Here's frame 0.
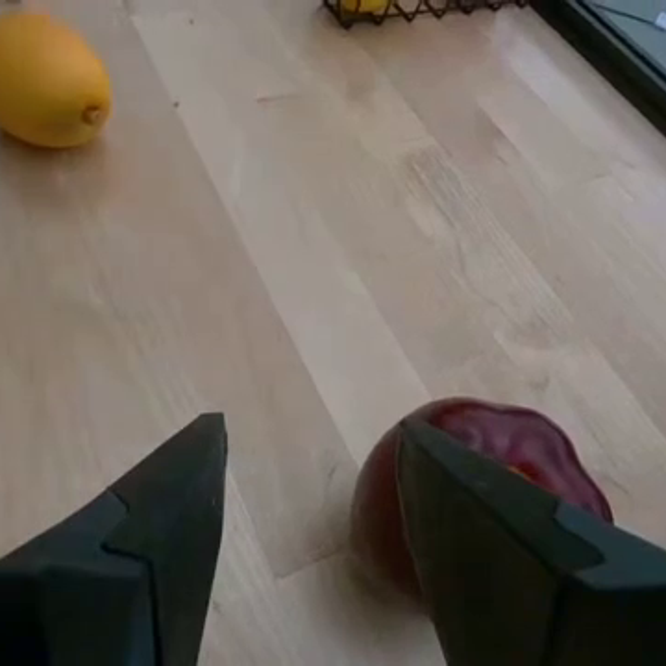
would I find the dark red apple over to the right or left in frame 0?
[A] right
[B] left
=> A
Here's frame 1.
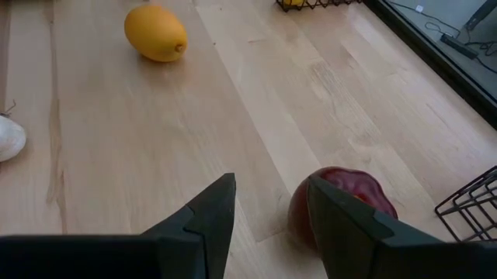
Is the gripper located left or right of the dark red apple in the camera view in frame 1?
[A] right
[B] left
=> B
